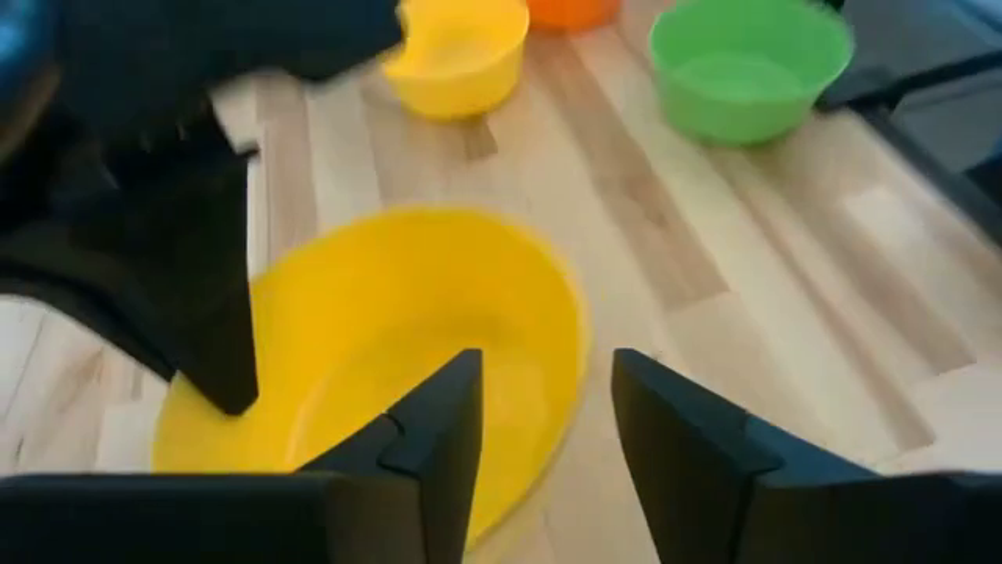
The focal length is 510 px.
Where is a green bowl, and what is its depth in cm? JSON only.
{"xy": [749, 55], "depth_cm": 37.4}
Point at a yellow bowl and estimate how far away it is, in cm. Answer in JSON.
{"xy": [370, 287], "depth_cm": 19.3}
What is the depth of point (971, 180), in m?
0.300
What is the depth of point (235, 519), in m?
0.036
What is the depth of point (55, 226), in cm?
11.5
